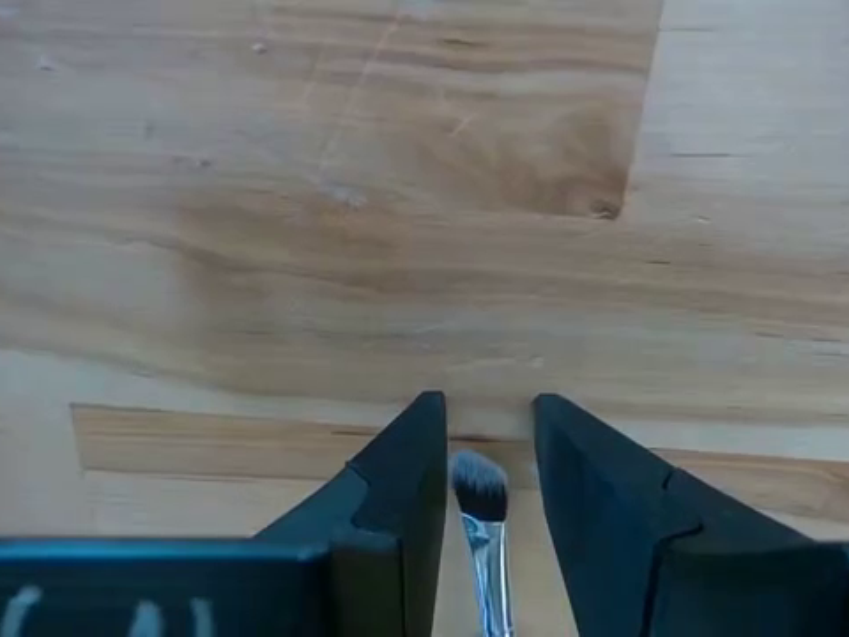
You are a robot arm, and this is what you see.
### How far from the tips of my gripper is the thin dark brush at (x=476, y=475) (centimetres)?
1.2 cm

